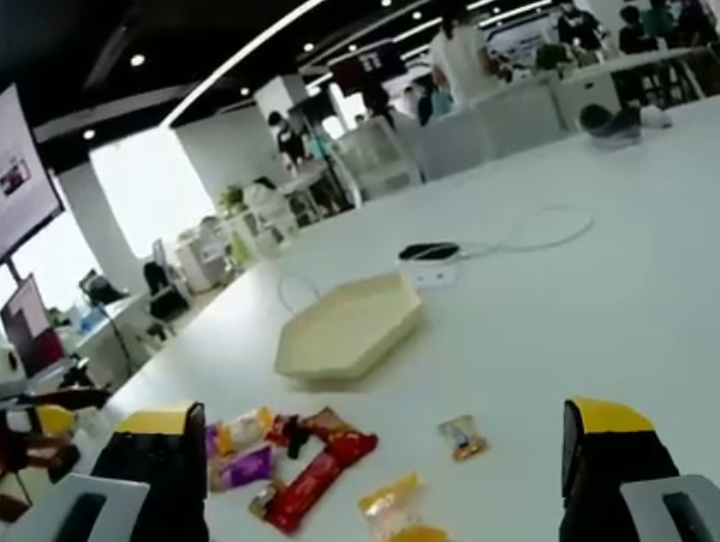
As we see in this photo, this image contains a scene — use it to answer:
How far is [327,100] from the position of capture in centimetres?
379.9

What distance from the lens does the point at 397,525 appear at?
191mm

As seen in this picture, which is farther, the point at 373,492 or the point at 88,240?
the point at 88,240

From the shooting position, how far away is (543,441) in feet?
0.712

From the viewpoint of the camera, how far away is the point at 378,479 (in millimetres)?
259

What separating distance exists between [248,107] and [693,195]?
6767 millimetres

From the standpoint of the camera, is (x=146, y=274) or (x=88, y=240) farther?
(x=88, y=240)

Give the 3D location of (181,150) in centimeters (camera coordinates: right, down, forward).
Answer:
(-278.4, -177.3, 488.5)

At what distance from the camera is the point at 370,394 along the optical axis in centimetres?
36.3

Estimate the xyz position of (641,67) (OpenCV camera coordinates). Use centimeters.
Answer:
(262.1, -183.6, 221.7)

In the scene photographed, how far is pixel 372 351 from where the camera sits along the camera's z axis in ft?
1.260

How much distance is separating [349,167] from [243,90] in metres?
4.397

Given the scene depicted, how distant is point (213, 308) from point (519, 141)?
100.2 cm

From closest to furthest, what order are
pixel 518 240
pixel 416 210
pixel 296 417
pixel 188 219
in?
pixel 296 417
pixel 518 240
pixel 416 210
pixel 188 219

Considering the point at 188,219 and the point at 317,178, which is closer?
the point at 317,178

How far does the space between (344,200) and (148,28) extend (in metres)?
3.018

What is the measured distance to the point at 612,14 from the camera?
297.9cm

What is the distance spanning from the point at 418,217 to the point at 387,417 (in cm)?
57.2

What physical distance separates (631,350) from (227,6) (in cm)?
432.2

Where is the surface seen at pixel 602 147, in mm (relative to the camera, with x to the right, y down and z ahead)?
(534, -264, 637)

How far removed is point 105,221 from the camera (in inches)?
154.67

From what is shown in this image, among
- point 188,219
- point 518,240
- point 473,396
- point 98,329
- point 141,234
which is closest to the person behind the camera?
point 473,396

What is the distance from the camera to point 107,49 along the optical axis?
2.451 meters
